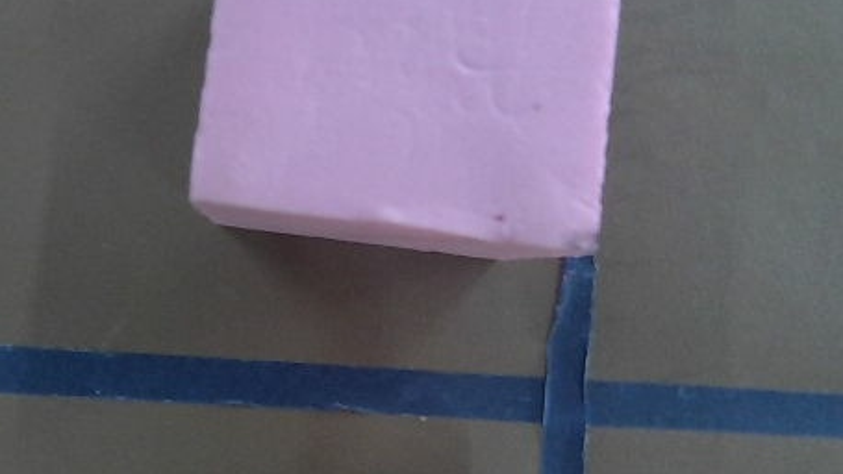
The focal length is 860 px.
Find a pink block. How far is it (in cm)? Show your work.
Position in the image: (410, 58)
Endpoints: (213, 20), (612, 73)
Span in pixels = √((612 − 213)² + (73 − 20)²) = 403 px
True span ≈ 6.1 cm
Depth = focal length × true span / span in pixels = 860 × 6.1 / 403 = 13.0 cm
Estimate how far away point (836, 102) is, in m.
0.198
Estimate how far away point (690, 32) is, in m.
0.196
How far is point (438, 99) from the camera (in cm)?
13.0
